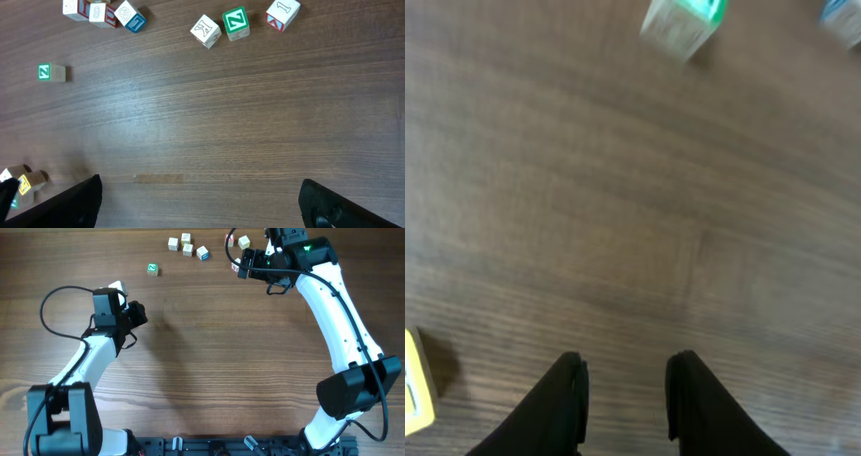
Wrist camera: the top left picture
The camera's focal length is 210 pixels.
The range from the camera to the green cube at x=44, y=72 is 35.3 cm.
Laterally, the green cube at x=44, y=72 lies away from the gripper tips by 27.3 cm to the left.
